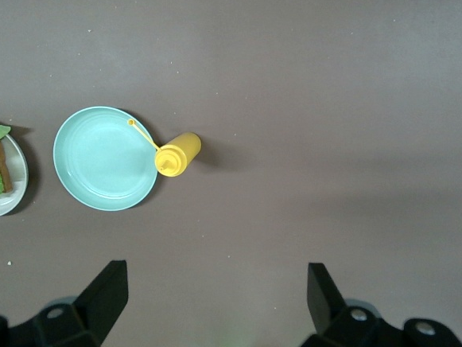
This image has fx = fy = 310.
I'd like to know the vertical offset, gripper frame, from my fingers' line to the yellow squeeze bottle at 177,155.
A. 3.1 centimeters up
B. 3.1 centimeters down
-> A.
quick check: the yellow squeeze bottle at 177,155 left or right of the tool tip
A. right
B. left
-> B.
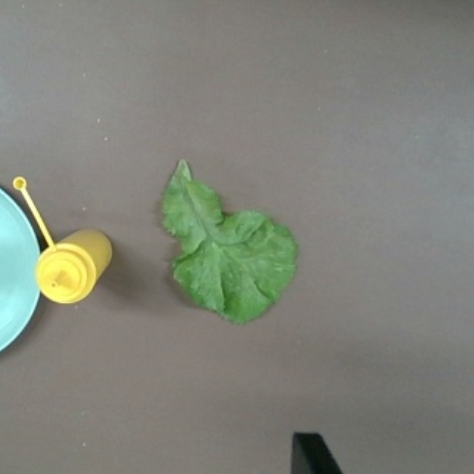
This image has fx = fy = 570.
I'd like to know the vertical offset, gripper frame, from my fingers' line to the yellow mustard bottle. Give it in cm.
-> 0.7 centimeters up.
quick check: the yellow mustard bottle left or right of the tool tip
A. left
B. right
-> A.
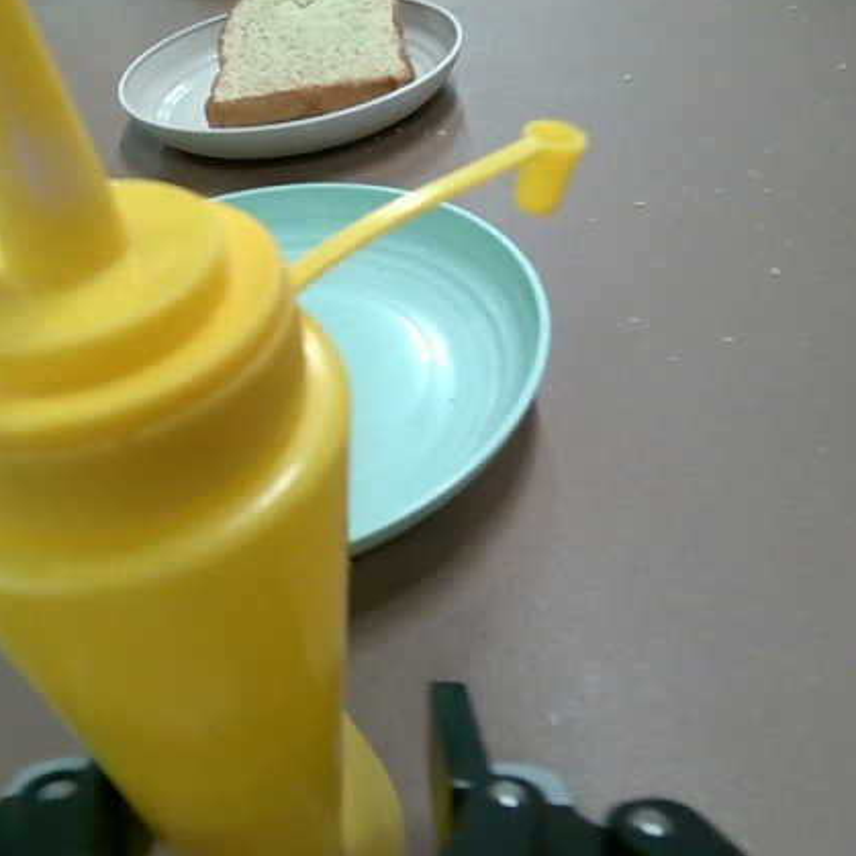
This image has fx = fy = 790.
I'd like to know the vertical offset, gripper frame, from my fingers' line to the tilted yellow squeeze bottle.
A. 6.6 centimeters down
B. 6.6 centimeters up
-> B.
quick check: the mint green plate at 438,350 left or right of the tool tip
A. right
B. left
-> A.
